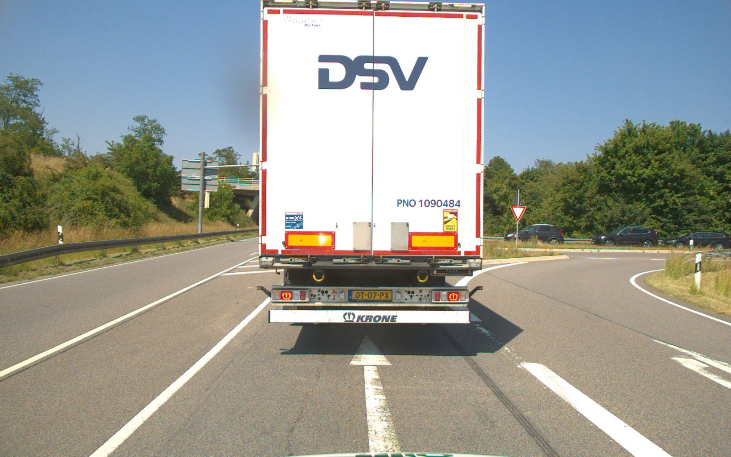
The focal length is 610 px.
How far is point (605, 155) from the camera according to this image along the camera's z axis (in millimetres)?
54071

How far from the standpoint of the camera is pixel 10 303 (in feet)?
37.8

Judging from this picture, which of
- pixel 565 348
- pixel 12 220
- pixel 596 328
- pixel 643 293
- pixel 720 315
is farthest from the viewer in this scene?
pixel 12 220

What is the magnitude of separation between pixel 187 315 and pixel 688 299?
11.3 meters

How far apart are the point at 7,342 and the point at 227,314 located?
11.0 ft

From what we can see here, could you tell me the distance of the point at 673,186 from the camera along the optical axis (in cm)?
5150

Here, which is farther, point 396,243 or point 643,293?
point 643,293

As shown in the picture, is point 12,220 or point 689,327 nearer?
point 689,327

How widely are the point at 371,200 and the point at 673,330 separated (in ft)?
18.1

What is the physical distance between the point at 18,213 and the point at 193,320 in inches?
801

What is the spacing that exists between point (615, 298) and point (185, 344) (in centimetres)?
993

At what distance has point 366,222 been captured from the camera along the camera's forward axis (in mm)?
7232

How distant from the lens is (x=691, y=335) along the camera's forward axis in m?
9.02

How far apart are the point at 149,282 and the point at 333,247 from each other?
33.2 feet

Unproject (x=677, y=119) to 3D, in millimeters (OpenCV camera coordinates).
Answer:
(27325, -8943, 54919)

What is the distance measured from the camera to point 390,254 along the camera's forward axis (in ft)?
22.8

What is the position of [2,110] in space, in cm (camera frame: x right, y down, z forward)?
(-4418, -1300, 7360)

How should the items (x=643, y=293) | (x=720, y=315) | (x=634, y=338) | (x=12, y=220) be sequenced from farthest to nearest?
(x=12, y=220) > (x=643, y=293) > (x=720, y=315) > (x=634, y=338)

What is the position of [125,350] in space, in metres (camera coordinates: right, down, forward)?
(-2.93, 1.42, 7.32)

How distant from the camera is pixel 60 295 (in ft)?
42.2

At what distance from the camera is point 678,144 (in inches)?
2122

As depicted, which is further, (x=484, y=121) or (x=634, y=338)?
(x=634, y=338)

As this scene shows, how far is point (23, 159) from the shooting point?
33.9 meters
